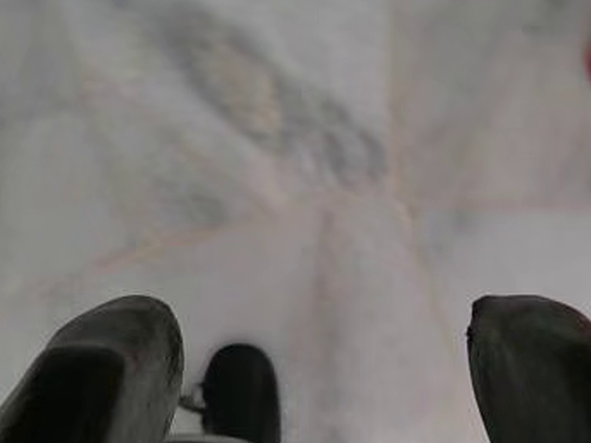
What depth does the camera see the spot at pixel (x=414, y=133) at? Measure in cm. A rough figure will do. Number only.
68
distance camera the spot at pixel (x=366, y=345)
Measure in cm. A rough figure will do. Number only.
65
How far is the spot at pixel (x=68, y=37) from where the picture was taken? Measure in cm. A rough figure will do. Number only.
70
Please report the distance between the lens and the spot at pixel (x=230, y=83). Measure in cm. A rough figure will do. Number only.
69
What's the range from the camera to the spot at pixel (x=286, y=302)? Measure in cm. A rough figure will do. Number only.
66
